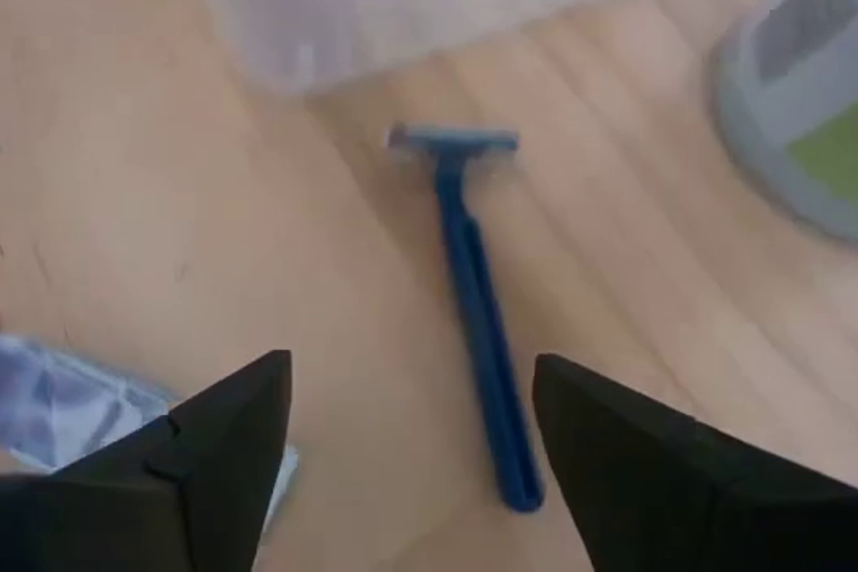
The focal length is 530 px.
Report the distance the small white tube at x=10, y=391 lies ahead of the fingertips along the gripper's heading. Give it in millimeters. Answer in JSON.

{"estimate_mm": 15}

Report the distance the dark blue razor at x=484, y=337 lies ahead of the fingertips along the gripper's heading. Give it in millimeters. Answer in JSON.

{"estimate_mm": 44}

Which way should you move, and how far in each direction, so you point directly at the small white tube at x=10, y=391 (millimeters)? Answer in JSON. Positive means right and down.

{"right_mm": -99, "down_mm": 14}

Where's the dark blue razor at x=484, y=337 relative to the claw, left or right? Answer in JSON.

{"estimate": "right"}

